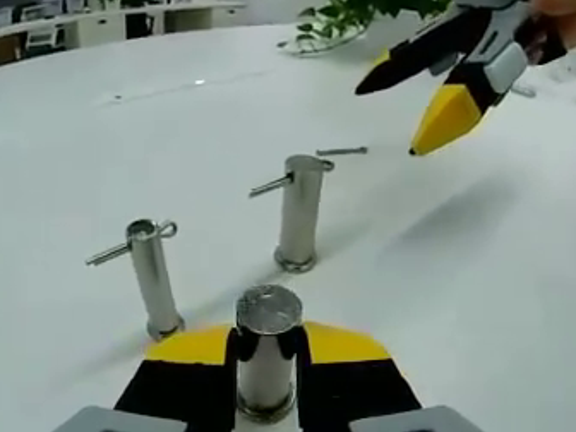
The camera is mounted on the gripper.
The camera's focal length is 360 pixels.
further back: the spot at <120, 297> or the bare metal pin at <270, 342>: spot at <120, 297>
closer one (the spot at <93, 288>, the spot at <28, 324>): spot at <28, 324>
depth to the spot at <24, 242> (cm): 20
